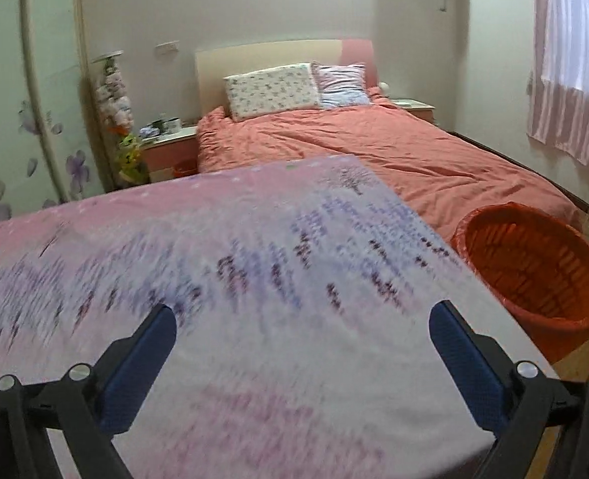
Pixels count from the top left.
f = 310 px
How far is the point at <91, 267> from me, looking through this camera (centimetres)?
Roughly 36.5 cm.

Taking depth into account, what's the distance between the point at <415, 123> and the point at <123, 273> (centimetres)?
Roughly 190.8 cm.

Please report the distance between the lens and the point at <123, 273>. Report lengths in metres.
Roughly 0.354 m.

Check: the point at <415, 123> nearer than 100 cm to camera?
No.

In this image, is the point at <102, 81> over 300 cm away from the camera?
No.

